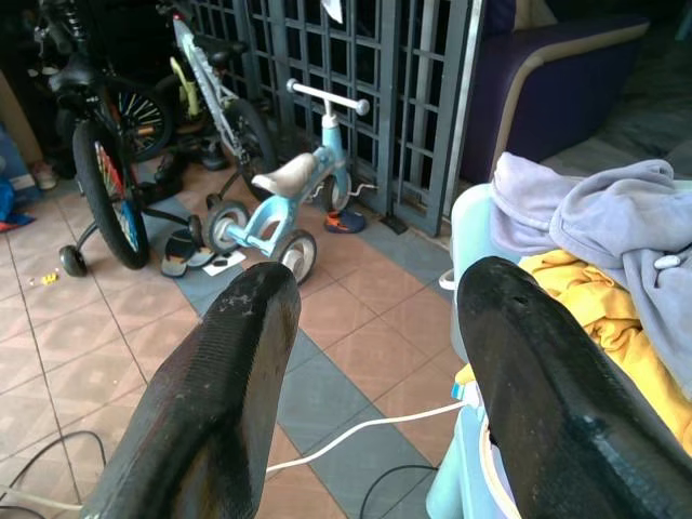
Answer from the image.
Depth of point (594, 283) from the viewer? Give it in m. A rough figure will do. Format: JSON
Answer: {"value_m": 0.34}
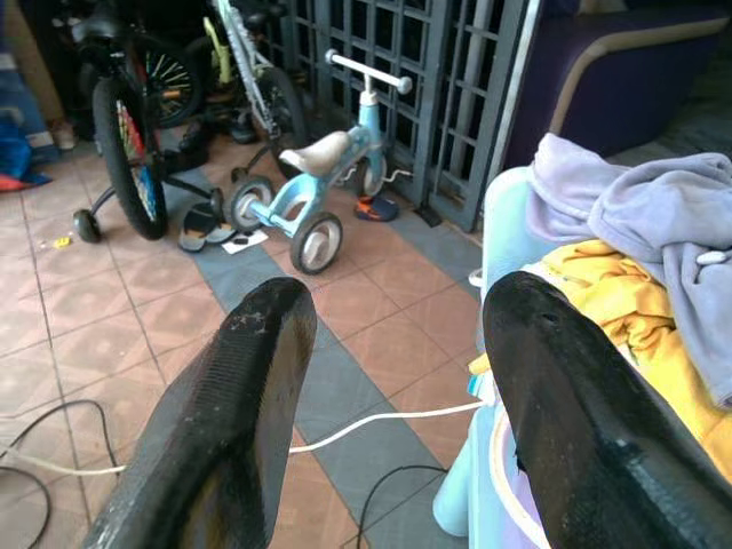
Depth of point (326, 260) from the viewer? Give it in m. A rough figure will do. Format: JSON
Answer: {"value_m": 1.24}
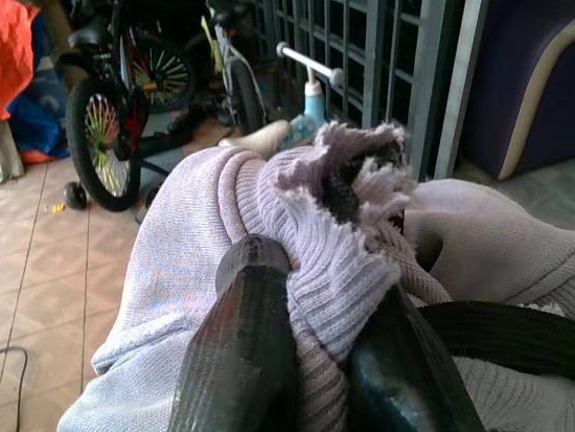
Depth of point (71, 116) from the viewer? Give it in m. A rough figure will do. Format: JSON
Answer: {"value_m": 1.13}
